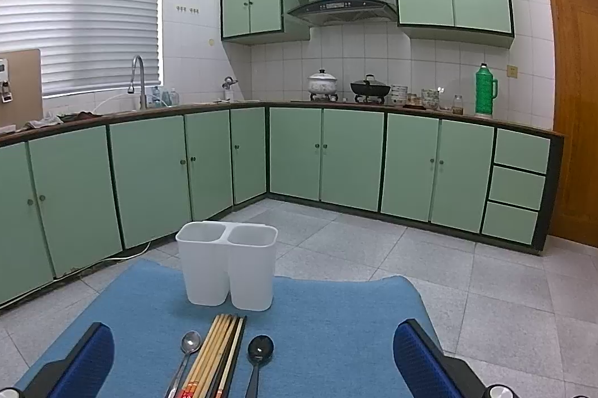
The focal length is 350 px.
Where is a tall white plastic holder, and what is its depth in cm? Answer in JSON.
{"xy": [202, 246], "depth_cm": 50.5}
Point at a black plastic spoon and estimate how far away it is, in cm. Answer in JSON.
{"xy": [261, 345], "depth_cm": 44.3}
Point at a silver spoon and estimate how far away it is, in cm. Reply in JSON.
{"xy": [193, 339], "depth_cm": 46.7}
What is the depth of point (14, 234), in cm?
128.2
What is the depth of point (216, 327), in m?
0.497
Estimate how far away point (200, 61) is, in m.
2.635
